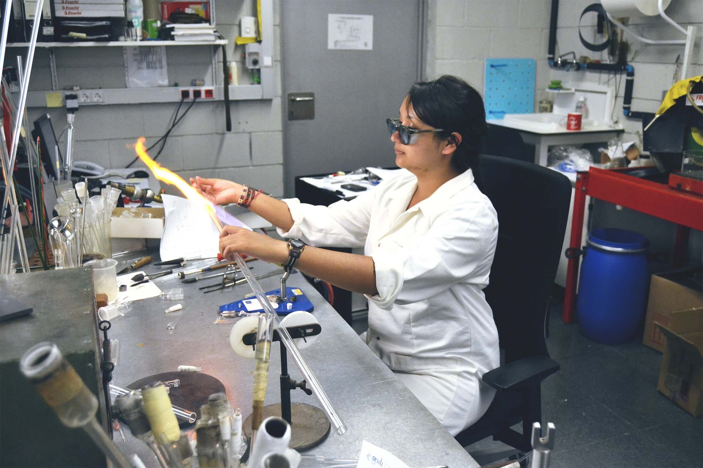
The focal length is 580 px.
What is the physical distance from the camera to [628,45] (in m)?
3.68

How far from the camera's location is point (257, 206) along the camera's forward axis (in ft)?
6.18

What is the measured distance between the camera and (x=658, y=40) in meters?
3.45

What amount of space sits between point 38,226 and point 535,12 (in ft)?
12.3

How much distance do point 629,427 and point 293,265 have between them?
5.91ft

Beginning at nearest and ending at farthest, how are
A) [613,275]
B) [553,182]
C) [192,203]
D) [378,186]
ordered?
[553,182] → [378,186] → [192,203] → [613,275]

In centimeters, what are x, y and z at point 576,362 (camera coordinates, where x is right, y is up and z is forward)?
(112, -64, 291)

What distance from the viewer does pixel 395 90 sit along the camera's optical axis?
13.5 feet

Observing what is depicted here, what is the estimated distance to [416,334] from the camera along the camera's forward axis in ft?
4.98

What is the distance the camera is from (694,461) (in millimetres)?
2193

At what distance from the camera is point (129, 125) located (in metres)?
3.46

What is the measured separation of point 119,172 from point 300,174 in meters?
1.29

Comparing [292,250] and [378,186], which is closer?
[292,250]

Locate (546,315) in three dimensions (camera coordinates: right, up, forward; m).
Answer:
(0.52, -0.22, 1.57)

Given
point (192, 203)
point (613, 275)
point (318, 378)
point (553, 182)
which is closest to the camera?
point (318, 378)

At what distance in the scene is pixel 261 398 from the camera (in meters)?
0.79

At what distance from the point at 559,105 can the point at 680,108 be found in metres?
1.58

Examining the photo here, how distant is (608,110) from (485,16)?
1.08m

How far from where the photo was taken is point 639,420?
245 centimetres

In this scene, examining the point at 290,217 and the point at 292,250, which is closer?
the point at 292,250

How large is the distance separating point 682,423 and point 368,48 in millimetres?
2852

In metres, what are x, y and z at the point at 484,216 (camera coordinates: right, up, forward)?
(0.33, 0.04, 1.46)

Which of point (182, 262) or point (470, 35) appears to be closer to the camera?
point (182, 262)
